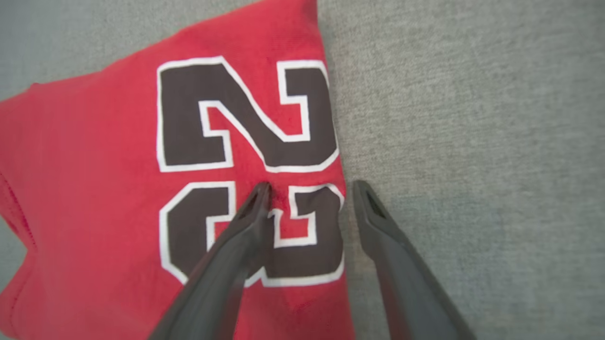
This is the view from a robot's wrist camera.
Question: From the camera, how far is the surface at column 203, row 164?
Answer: 10.7 cm

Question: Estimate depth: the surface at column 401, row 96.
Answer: 9.4 cm

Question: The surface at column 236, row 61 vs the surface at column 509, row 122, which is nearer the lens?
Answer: The surface at column 509, row 122

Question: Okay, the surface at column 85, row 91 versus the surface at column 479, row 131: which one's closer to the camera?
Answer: The surface at column 479, row 131

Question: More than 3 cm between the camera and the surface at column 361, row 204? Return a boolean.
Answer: True

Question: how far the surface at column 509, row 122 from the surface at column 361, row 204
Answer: 6.0 cm

